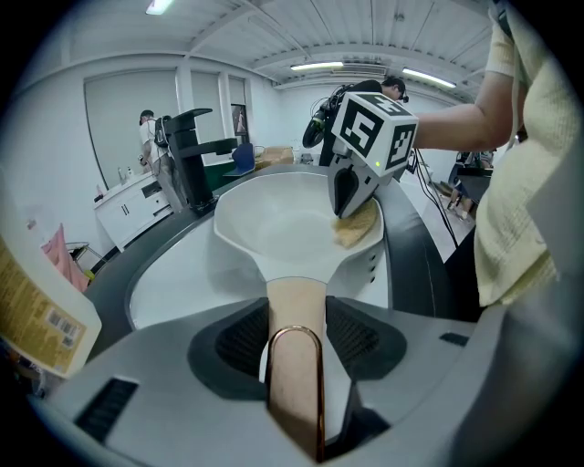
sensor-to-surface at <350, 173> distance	22 centimeters
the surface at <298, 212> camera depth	35 centimeters
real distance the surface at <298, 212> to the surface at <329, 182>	13 centimeters
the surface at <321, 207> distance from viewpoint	34 centimeters
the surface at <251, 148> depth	192 centimeters
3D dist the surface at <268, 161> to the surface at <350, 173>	258 centimeters
